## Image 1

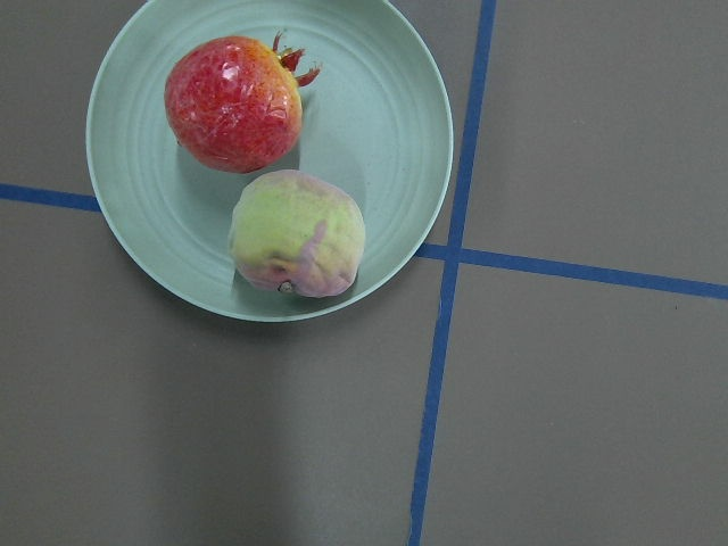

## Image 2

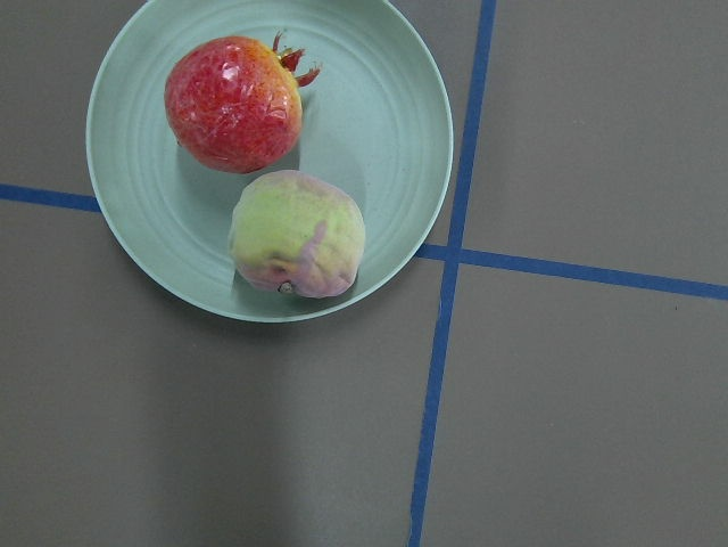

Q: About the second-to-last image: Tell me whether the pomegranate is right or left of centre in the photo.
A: Left
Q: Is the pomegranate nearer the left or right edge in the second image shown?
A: Left
